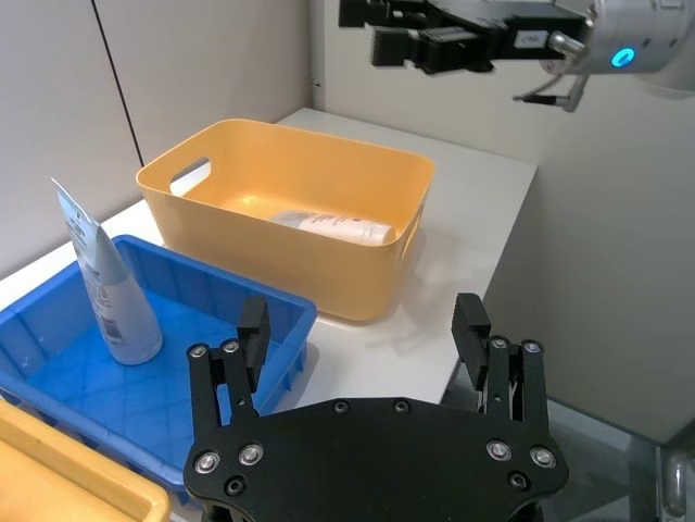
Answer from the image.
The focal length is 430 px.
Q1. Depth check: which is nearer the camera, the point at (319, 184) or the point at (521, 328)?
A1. The point at (319, 184)

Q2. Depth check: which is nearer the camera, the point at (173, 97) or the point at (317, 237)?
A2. The point at (317, 237)

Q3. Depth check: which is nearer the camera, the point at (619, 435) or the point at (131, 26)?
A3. The point at (131, 26)

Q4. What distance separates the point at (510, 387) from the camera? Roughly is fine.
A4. 15 centimetres

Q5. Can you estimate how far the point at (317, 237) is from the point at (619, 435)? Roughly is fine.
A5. 138 centimetres

